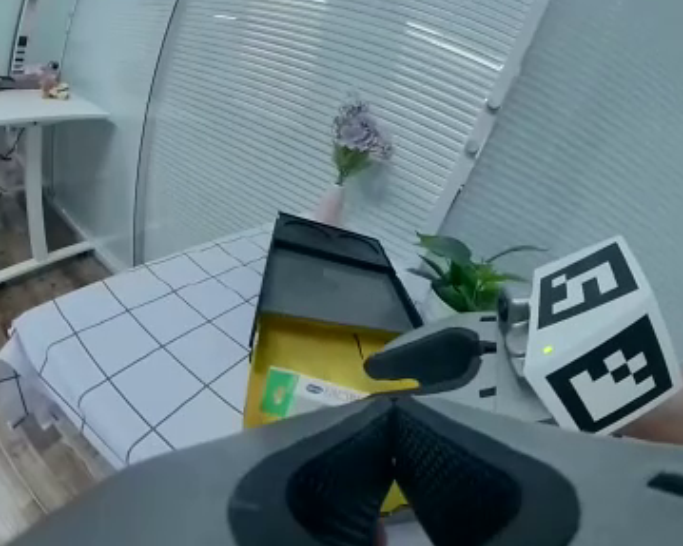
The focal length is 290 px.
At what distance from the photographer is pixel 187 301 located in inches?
14.25

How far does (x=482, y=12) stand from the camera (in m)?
0.449

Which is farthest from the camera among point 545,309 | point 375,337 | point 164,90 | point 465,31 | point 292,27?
point 164,90

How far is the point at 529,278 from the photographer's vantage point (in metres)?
0.613

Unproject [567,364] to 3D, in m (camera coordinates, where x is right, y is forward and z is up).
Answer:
(0.094, 0.097, -0.040)

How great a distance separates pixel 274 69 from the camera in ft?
2.265

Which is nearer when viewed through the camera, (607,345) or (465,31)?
(607,345)

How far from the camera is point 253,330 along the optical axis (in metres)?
0.321

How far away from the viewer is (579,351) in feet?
0.306

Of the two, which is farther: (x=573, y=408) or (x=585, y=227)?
(x=585, y=227)

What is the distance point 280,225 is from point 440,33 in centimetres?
56.2

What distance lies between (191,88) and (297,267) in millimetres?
849

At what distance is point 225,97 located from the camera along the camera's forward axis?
2.559 feet

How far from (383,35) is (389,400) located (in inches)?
30.16

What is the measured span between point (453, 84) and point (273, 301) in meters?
0.596

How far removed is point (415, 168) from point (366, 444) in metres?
0.656

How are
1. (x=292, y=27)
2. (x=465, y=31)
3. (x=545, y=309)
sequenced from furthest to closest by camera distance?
(x=292, y=27), (x=465, y=31), (x=545, y=309)

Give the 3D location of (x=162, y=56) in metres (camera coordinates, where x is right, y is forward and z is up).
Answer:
(-0.669, 0.814, 0.757)

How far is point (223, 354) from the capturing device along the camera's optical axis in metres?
0.316

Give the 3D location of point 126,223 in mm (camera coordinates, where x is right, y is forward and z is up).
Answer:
(-969, 1158, 209)

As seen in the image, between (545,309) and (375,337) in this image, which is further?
(375,337)

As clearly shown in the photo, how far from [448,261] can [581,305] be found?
30.3 cm

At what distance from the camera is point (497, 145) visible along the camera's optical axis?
1.793 feet
